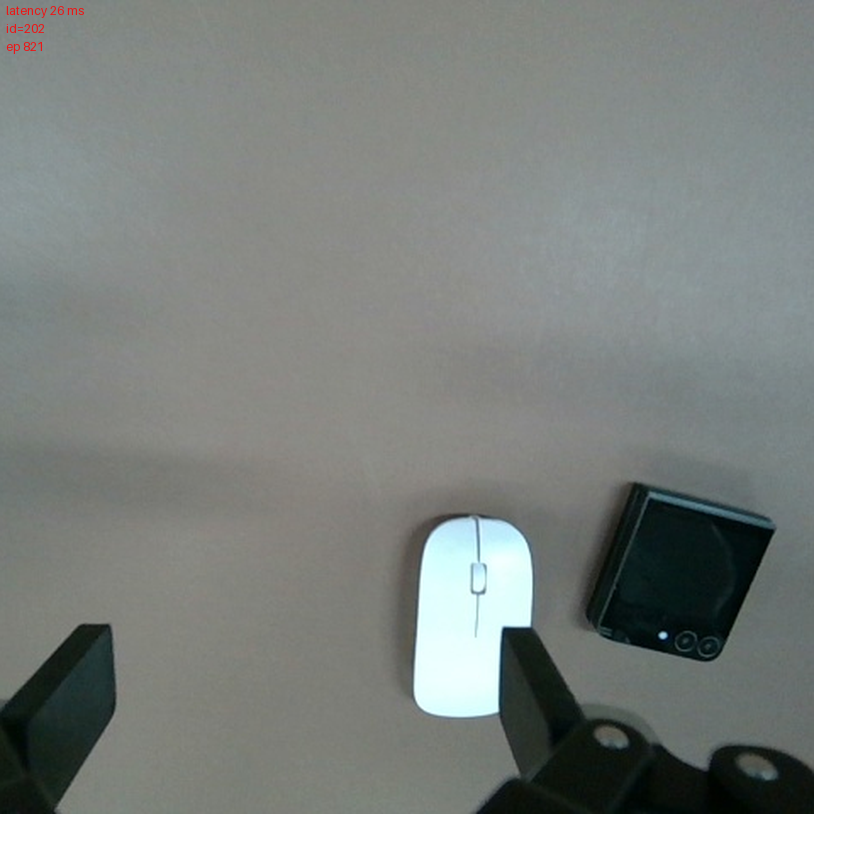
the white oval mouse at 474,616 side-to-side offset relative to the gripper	2.9 in right.
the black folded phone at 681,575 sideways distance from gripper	7.2 in right.
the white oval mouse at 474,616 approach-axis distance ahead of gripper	6.2 in.
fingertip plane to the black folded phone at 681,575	6.9 in.
